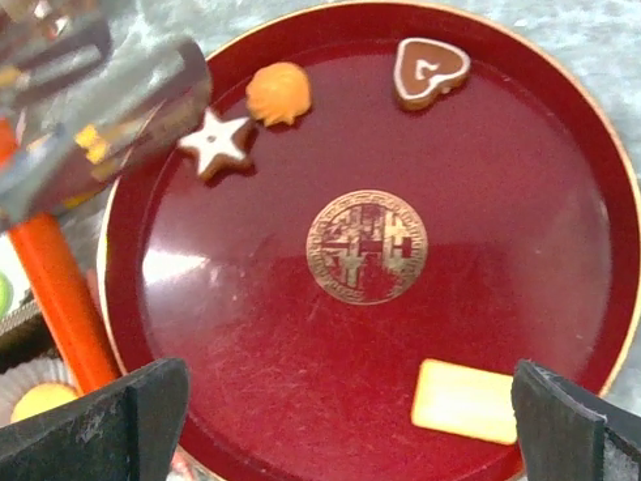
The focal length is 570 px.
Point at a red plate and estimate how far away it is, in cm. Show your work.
Location: (504, 162)
Opposite edges: (186, 448), (561, 68)
Size in pixels = sqrt((561 - 186)**2 + (448 - 68)**2) = 534 px
Real size ~ 29.9 cm
Distance = focal length * real size / size in pixels = 570 * 29.9 / 534 = 31.9 cm
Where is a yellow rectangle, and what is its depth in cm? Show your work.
Location: (462, 394)
Opposite edges: (462, 434), (475, 369)
Size in pixels = sqrt((475 - 462)**2 + (434 - 369)**2) = 66 px
Real size ~ 3.5 cm
Distance = focal length * real size / size in pixels = 570 * 3.5 / 66 = 30.2 cm
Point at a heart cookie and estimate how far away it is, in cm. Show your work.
Location: (431, 63)
Opposite edges: (394, 74), (468, 74)
Size in pixels = 468 - 394 = 74 px
Real size ~ 4.5 cm
Distance = focal length * real size / size in pixels = 570 * 4.5 / 74 = 34.7 cm
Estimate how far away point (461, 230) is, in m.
0.331
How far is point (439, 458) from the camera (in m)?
0.305
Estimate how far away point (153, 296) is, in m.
0.340
